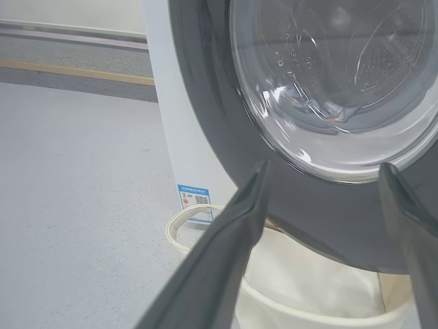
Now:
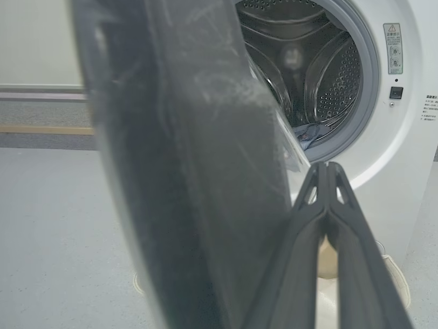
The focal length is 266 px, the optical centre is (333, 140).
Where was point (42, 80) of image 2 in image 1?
[76, 21]
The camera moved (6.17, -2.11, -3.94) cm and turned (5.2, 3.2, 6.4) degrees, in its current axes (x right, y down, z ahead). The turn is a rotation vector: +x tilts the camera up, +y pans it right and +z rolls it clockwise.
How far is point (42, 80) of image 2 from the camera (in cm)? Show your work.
In image 1: (76, 21)
Lens distortion: too large to triangulate
Depth by eye: about 109.8 cm
